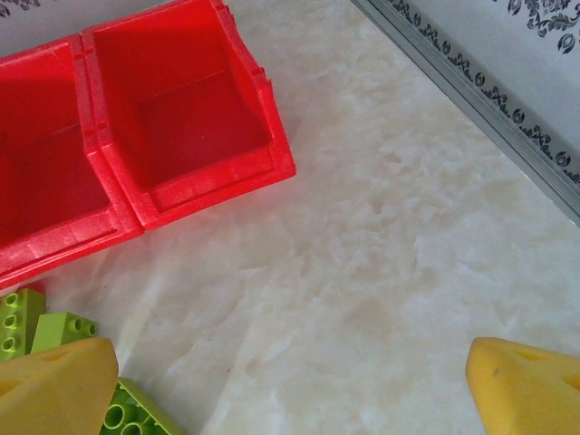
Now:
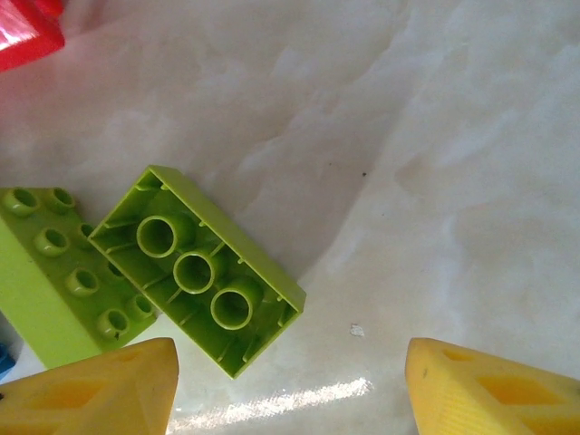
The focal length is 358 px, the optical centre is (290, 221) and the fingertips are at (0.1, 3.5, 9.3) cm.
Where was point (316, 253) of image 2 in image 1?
[205, 420]
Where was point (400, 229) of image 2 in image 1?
[249, 399]
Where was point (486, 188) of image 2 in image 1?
[289, 369]
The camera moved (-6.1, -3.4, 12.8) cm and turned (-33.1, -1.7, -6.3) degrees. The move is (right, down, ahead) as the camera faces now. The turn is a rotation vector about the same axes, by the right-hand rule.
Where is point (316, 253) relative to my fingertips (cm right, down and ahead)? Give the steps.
Match in image 1: (205, 420)
Lens distortion: small
Without the rotation = (205, 420) rotated by (33.1, 1.7, 6.3) degrees = (218, 187)
Parallax in x = 218 - 316 = -98 px
Pixels from centre = 218 - 290 = -72 px
Depth = (focal length * move right - pixels from centre * move ahead) / parallax = (358 * (-6.1) - (-72) * 12.8) / (-98) = (-2183.8 - (-921.6)) / (-98) = -1262.2 / (-98) = 12.9 cm
Right of the camera = (x - centre x) * depth / focal length = (316 - 290) * 12.9 / 358 = 0.9 cm
Down from the camera = (y - centre y) * depth / focal length = (253 - 221) * 12.9 / 358 = 1.2 cm
From the fingertips = (right, down, depth) - fingertips = (0.9, 1.2, 12.9) - (0.1, 3.5, 9.3) = (0.8, -2.3, 3.6) cm
Would closing now pinch that exact spot? no
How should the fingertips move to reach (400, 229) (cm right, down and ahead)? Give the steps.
Match in image 1: (249, 399)
Lens distortion: small
Without the rotation = (249, 399) rotated by (33.1, 1.7, 6.3) degrees = (257, 175)
Parallax in x = 257 - 400 = -143 px
Pixels from centre = 257 - 290 = -33 px
Depth = (focal length * move right - pixels from centre * move ahead) / parallax = (358 * (-6.1) - (-33) * 12.8) / (-143) = (-2183.8 - (-422.4)) / (-143) = -1761.4 / (-143) = 12.3 cm
Right of the camera = (x - centre x) * depth / focal length = (400 - 290) * 12.3 / 358 = 3.8 cm
Down from the camera = (y - centre y) * depth / focal length = (229 - 221) * 12.3 / 358 = 0.3 cm
From the fingertips = (right, down, depth) - fingertips = (3.8, 0.3, 12.3) - (0.1, 3.5, 9.3) = (3.7, -3.2, 3.0) cm
Would closing now pinch that exact spot? no
